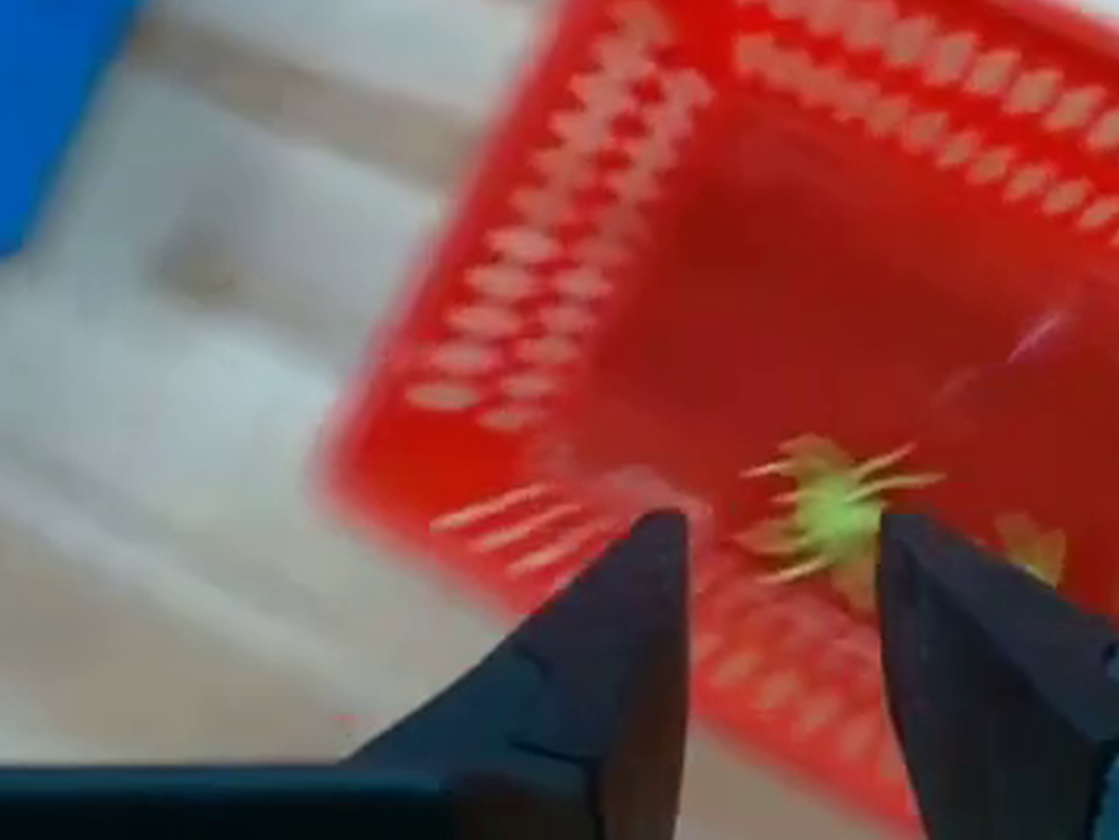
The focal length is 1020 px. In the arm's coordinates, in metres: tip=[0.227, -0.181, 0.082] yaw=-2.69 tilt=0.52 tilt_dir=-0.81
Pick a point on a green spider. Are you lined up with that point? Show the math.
Green spider: pixel (835, 509)
Going straight down, the gripper lands at: (836, 539)
Offset right in the image ~ 0.000 m
Offset up in the image ~ 0.005 m
Image right, in the arm's axes = (cos(yaw), sin(yaw)) = (cos(-2.69), sin(-2.69)) = (-0.900, -0.436)
Image up, in the arm's axes = (-sin(yaw), cos(yaw)) = (0.436, -0.900)
Move = offset right * image right + offset up * image up = 0.000 * (-0.900, -0.436) + 0.005 * (0.436, -0.900) = (0.002, -0.005) m
Goal = tip + move = (0.227, -0.181) + (0.002, -0.005) = (0.229, -0.186) m
Length of the move = sqrt(0.002**2 + (-0.005)**2) = 0.005 m
Lined up (within 0.02 m)? 0.005 < 0.02, so yes
